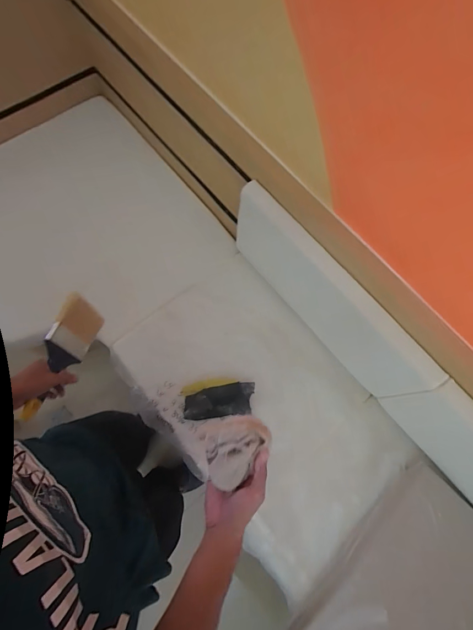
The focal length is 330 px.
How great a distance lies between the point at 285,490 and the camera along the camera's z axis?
100.9 centimetres

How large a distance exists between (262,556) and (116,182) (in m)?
1.714

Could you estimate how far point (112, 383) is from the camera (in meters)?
1.475

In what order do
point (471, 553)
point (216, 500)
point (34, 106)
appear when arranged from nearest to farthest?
point (216, 500), point (471, 553), point (34, 106)

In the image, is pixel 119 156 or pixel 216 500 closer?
pixel 216 500

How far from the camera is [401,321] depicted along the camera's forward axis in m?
0.810

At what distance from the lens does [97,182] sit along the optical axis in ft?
5.333

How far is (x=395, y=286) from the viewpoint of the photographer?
31.19 inches

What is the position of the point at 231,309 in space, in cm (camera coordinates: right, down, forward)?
(-1.8, -2.2, 126.0)

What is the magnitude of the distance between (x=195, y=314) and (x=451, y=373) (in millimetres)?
838

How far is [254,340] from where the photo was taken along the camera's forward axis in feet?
3.928

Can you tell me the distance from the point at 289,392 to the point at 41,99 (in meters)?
1.655

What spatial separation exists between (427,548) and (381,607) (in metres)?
0.198

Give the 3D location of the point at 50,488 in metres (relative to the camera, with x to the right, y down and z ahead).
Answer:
(-0.221, 0.207, 0.389)

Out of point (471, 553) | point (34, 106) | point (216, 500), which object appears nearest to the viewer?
point (216, 500)

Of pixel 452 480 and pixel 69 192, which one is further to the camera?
pixel 69 192

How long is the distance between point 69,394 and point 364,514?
4.083ft

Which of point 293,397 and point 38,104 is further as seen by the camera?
point 38,104

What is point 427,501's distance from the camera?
3.169 feet

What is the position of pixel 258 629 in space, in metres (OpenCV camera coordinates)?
(0.063, 0.886, 0.918)

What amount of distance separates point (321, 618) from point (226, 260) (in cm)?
116.0

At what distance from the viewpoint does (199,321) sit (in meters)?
1.250

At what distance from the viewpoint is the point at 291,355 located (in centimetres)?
114.7
